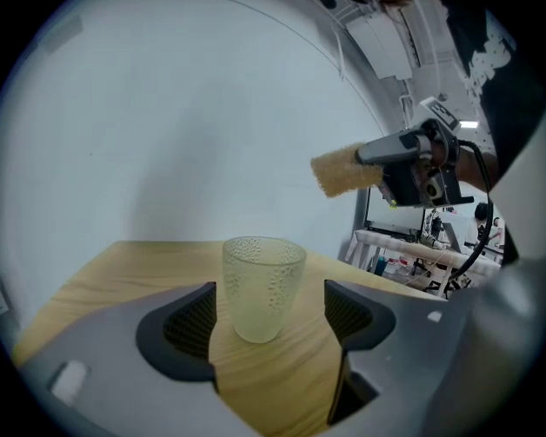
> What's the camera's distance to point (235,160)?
Approx. 420 mm
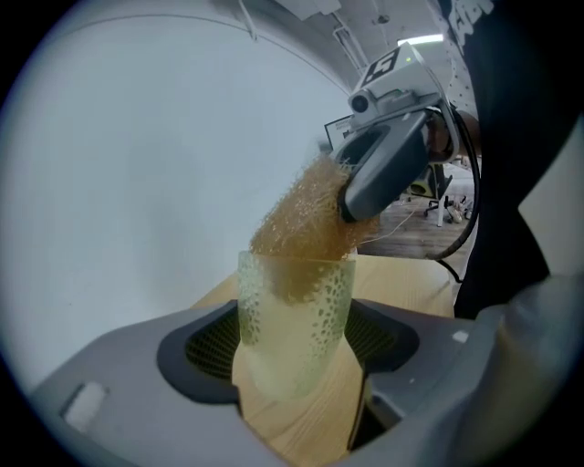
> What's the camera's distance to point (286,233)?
Approx. 78 mm
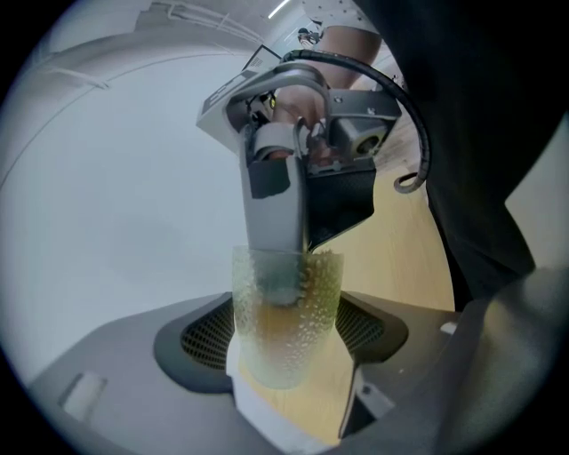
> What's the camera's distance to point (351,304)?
Approx. 67 mm
